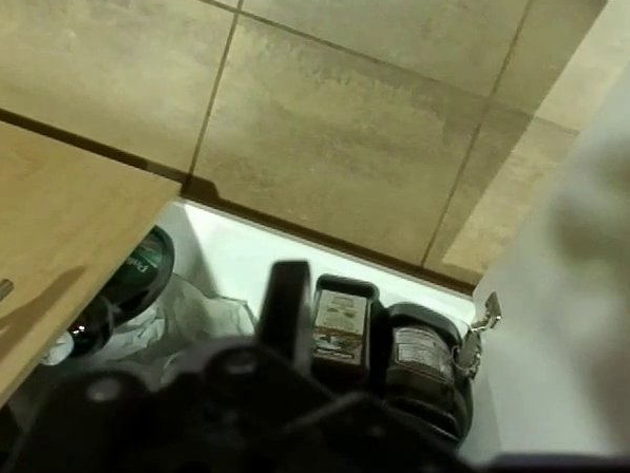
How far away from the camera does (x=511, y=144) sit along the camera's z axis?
1.038 meters

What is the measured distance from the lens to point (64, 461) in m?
0.096

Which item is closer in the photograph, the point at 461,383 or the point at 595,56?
the point at 461,383

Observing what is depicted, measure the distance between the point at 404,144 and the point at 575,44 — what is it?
0.853 feet

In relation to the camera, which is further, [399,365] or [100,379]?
[399,365]

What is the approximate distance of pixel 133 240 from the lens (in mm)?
814

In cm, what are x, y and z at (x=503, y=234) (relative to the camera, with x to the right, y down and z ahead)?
(27.1, -0.2, 108.9)

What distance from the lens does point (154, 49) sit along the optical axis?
1.040m

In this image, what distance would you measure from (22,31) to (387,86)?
0.489 m

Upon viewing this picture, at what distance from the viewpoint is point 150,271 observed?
3.001 feet

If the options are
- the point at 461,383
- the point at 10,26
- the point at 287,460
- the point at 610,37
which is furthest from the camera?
the point at 10,26

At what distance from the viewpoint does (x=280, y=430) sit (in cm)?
9.8

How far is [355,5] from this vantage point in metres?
0.992

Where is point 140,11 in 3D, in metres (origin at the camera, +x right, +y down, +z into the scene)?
(-0.226, -0.295, 1.023)

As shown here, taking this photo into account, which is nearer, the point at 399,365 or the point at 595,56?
the point at 399,365

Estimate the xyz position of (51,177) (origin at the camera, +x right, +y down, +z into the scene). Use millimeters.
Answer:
(-290, -66, 882)

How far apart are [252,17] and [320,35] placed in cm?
9.1

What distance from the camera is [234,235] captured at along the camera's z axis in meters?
0.985

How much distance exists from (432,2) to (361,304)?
1.308 feet

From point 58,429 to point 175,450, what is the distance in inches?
0.73

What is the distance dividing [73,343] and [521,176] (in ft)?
2.036

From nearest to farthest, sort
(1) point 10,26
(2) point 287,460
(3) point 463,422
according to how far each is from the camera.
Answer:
(2) point 287,460, (3) point 463,422, (1) point 10,26

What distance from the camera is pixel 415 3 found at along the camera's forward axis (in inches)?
38.70
